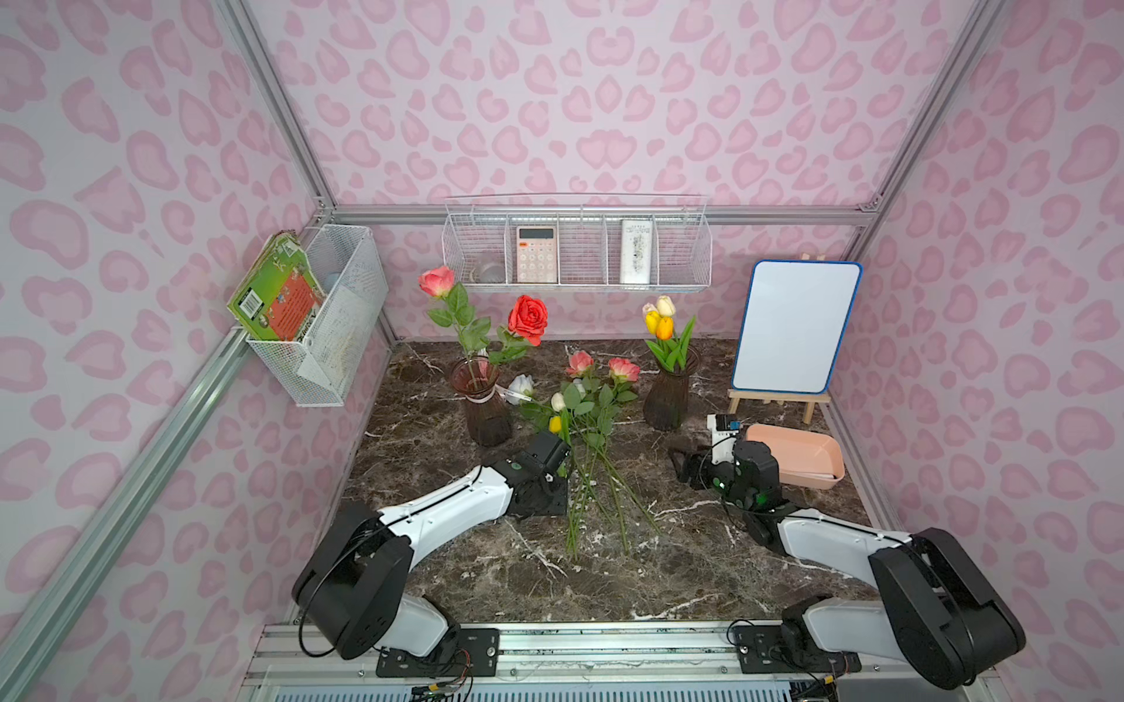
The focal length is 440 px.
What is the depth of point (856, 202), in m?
0.971
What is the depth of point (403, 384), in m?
1.143
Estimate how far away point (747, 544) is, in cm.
86.7
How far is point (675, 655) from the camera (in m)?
0.756
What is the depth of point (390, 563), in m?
0.428
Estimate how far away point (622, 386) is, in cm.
108.9
